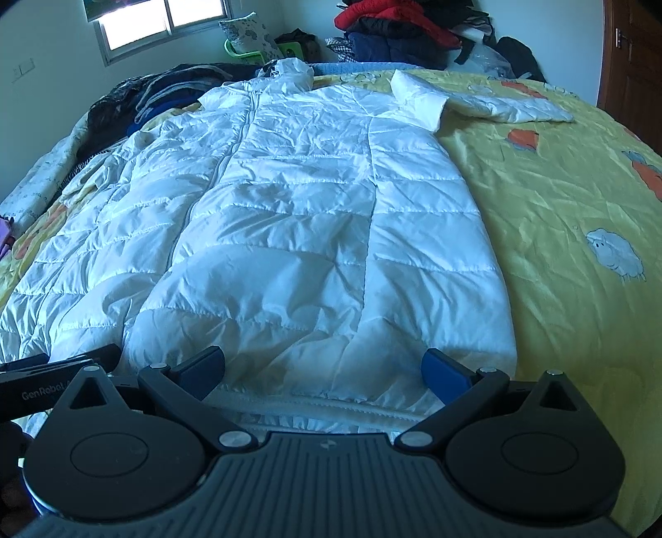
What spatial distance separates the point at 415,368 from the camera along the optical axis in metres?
0.145

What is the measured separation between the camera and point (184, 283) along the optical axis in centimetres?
18.2

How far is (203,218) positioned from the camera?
24.9 cm

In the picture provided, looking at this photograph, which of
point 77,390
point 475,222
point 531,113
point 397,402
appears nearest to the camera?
point 77,390

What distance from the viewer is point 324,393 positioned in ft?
0.459

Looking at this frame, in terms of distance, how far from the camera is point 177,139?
45.1 cm

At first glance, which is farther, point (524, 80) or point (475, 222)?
point (524, 80)

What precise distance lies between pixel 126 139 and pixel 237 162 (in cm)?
68.9

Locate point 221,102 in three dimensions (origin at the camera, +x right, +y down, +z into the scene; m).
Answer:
(-0.217, -0.359, 0.540)

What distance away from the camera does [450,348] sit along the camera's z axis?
15.2cm

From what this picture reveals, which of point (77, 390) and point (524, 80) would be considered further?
point (524, 80)

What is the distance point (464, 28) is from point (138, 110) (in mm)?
1644

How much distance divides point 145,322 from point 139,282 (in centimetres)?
6.6

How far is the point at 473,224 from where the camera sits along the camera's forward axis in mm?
206

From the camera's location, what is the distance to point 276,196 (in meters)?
0.261

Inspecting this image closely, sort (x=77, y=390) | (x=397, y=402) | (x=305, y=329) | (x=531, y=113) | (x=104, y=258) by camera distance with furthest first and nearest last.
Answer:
(x=531, y=113), (x=104, y=258), (x=305, y=329), (x=397, y=402), (x=77, y=390)

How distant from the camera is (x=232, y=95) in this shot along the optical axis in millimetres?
533

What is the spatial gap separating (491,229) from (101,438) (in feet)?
0.863

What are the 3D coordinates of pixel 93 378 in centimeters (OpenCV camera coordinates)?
(-6.8, 2.9, 6.7)

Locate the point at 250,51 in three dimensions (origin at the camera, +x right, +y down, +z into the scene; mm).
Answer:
(-536, -1565, 1683)

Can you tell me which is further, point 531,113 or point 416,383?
point 531,113

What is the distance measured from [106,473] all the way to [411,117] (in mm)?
430

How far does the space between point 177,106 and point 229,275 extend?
0.732m
